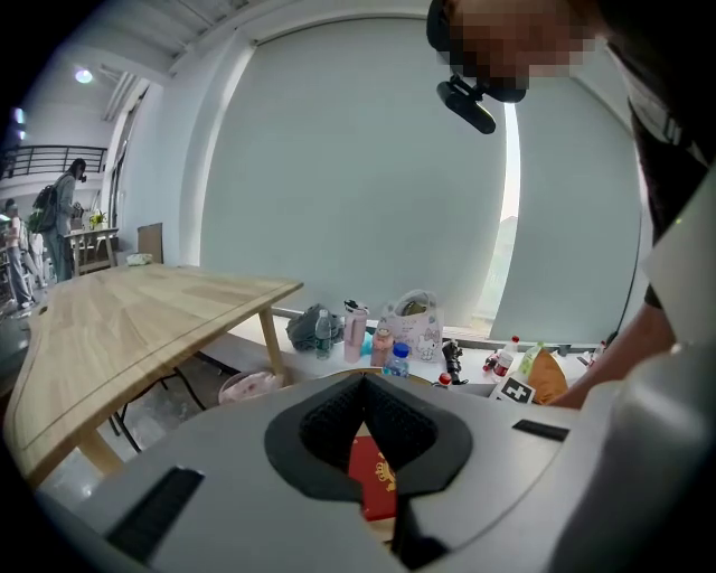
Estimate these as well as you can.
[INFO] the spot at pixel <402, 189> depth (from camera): 26.5 inches
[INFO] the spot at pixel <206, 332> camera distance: 9.0 inches
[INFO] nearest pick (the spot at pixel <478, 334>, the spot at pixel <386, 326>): The spot at pixel <386, 326>
